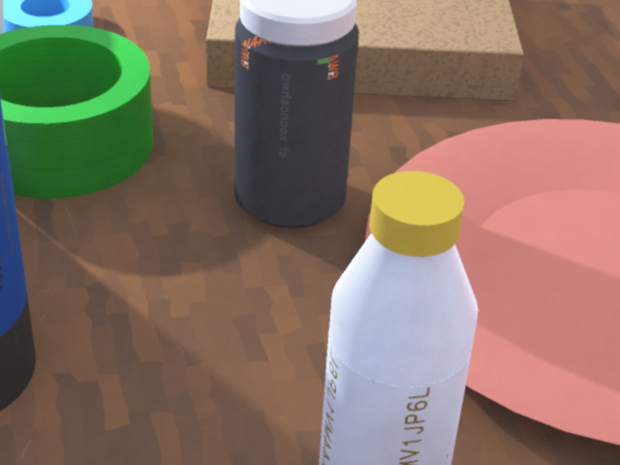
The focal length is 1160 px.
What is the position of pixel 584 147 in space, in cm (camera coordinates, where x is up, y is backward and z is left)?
(4.9, -66.5, -15.7)

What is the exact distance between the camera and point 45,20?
29.10 inches

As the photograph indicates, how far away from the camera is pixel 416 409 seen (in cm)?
40.5

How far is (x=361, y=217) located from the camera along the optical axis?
2.043ft

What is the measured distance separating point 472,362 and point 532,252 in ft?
0.336

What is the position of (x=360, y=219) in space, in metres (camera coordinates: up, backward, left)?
(0.007, -0.621, -0.027)

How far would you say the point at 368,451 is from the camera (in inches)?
16.57

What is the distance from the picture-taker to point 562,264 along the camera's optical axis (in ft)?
1.943

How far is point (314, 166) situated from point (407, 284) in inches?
8.26

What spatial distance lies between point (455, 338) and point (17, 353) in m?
0.204

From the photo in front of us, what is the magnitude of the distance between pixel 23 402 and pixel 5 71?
23.1cm

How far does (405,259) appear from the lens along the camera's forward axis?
1.246 ft

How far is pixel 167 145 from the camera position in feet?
2.192

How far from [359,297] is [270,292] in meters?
0.184

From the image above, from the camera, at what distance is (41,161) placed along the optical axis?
608mm

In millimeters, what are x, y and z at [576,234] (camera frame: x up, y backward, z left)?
(-1, -613, -141)

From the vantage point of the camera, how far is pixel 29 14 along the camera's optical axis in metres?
0.769
